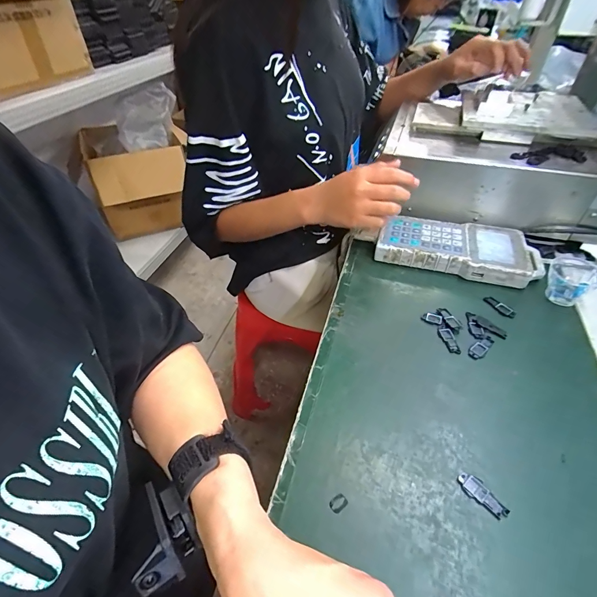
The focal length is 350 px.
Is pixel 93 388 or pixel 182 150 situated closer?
pixel 93 388

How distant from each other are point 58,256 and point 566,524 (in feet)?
1.349

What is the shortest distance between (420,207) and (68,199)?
0.479m

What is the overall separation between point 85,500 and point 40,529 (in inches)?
0.90

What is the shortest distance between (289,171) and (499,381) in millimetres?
441

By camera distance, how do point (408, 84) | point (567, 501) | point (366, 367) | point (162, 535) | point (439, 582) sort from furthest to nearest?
point (408, 84) → point (366, 367) → point (567, 501) → point (439, 582) → point (162, 535)

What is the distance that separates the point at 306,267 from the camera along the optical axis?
0.703m

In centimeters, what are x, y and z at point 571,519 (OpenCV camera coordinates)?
(21.4, 17.4, 27.1)

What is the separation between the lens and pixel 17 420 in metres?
0.173

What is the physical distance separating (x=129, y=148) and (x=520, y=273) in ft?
4.100

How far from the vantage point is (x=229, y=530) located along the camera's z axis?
194 millimetres

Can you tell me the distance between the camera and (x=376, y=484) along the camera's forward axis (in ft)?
0.965

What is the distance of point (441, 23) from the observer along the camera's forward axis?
1.814m

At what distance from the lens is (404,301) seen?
0.448m

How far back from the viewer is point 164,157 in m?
1.273

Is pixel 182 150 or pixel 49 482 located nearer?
pixel 49 482

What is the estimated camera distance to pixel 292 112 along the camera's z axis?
0.523 m

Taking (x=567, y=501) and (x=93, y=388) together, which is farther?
(x=567, y=501)

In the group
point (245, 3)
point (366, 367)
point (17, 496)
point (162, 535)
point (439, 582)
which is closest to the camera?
point (17, 496)

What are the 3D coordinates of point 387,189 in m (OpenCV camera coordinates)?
(0.115, -0.140, 0.444)

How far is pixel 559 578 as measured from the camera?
0.812ft

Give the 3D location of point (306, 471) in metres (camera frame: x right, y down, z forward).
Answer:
(0.007, 0.152, 0.303)

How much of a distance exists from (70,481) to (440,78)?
774mm
